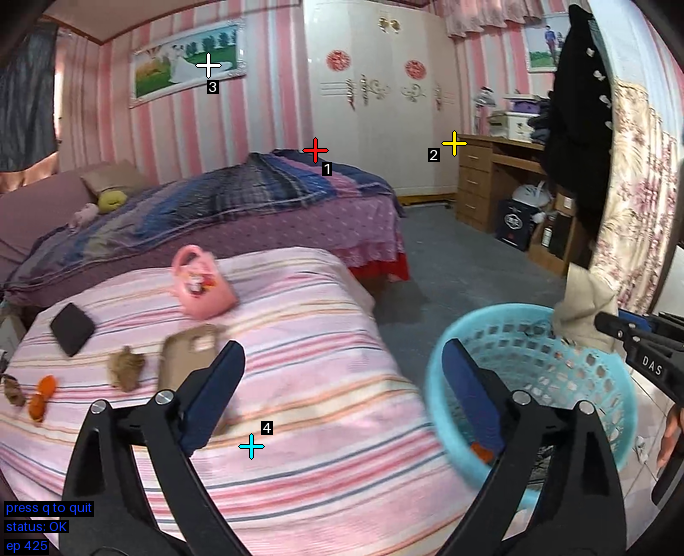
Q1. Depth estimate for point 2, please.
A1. roughly 2.31 m

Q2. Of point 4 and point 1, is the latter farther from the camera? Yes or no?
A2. yes

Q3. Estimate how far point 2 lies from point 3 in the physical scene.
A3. roughly 2.67 m

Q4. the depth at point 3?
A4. roughly 1.79 m

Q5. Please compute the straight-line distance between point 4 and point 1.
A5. roughly 2.20 m

